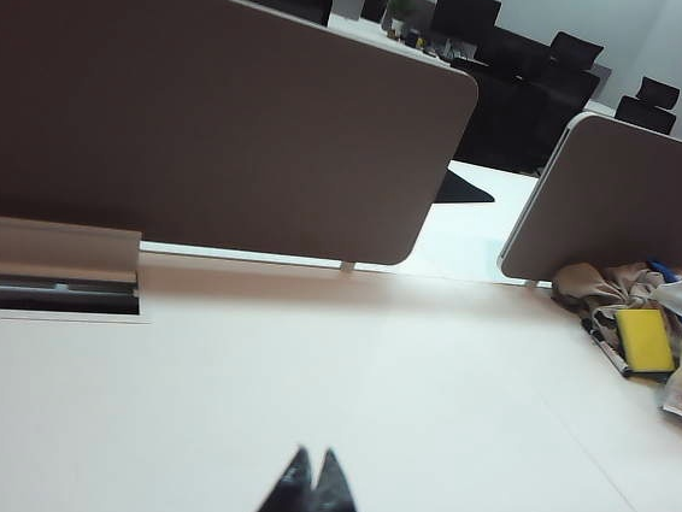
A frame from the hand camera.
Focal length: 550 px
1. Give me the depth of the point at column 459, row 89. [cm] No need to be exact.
75 cm
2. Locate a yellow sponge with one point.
column 642, row 337
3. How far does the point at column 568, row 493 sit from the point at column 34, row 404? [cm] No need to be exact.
55 cm
